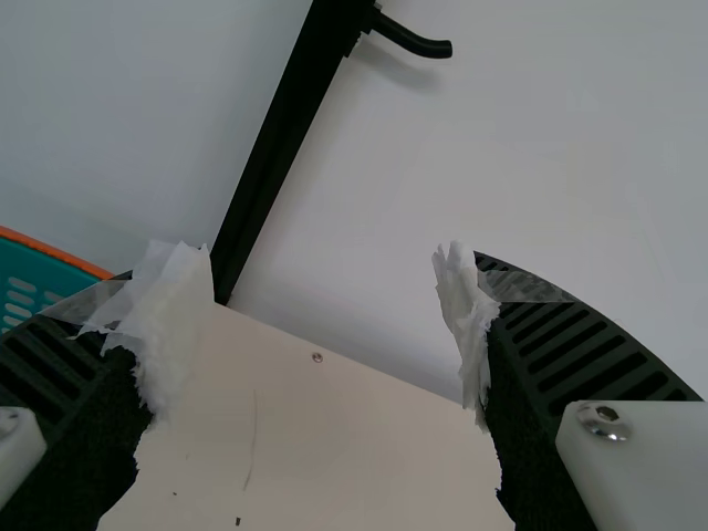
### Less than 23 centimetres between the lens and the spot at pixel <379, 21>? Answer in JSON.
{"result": false}

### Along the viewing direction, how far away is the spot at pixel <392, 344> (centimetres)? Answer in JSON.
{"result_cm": 62.7}

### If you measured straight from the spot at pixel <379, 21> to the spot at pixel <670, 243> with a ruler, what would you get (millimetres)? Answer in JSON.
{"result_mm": 425}

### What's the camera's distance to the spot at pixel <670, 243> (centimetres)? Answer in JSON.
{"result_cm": 50.9}

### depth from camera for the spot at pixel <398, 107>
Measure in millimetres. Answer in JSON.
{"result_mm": 441}

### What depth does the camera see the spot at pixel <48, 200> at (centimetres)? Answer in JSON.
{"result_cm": 52.5}

